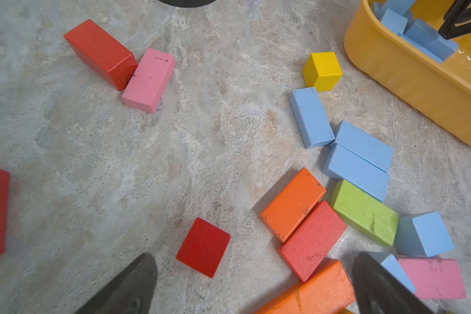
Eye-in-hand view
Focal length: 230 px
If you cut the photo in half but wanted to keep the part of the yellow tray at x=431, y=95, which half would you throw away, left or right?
left
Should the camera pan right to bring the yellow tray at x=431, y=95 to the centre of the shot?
yes
